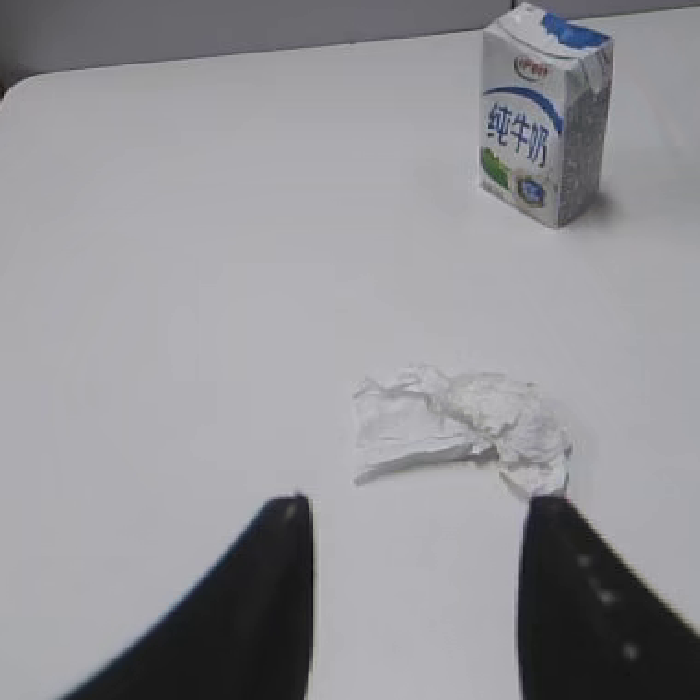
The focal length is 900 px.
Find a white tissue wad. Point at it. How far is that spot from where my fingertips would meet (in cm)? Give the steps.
Where the fingertips would meet: at (415, 589), depth ≈ 12.0 cm
White tissue wad: at (420, 417), depth ≈ 43.5 cm
Forward = object depth - fingertip depth = 43.5 - 12.0 = 31.5 cm
Right of the fingertips ≈ 1.0 cm
Down from the fingertips ≈ 1.1 cm
Distance = √(forward² + right² + down²) = √(31.5² + 1.0² + 1.1²) = 31.5 cm
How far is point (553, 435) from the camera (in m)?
0.414
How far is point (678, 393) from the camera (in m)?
0.431
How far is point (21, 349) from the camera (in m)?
0.493
